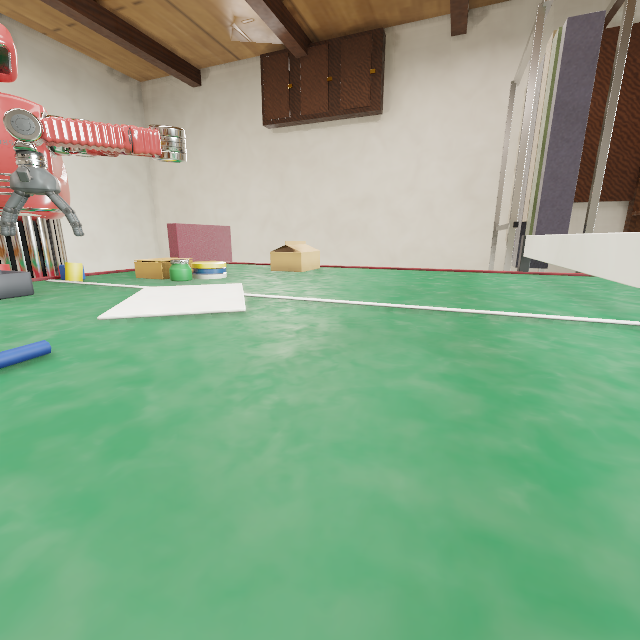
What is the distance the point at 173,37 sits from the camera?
4.133 metres

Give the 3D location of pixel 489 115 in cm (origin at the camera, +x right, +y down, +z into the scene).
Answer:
(189.8, -229.0, 376.0)

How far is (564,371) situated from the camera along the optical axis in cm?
31.6

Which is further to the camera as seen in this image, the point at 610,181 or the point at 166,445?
the point at 610,181

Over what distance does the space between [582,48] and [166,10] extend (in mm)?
4030

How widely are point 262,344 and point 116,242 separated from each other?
19.097 ft

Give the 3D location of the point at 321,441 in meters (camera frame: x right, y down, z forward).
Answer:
(0.001, 0.075, 0.207)

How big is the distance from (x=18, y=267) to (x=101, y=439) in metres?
1.204

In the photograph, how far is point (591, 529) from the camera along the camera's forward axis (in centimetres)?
14.5

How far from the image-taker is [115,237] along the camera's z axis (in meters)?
5.161

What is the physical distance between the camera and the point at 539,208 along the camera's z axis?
7.067 ft

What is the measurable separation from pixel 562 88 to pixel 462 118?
2112mm

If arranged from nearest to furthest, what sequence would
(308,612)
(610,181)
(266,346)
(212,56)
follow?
1. (308,612)
2. (266,346)
3. (610,181)
4. (212,56)

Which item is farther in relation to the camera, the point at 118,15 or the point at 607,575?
the point at 118,15

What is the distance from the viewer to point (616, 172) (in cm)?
339.8

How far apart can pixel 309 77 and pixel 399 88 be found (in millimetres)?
1116

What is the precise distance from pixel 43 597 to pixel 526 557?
179 mm

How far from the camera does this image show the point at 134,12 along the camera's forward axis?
12.054ft

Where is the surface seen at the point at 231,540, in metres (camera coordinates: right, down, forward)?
(-0.037, 0.092, 0.140)

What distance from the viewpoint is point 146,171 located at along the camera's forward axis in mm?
5565

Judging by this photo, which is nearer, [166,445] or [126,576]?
[126,576]

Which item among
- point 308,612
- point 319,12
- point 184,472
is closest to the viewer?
point 308,612

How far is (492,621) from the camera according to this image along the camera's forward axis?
11.0cm
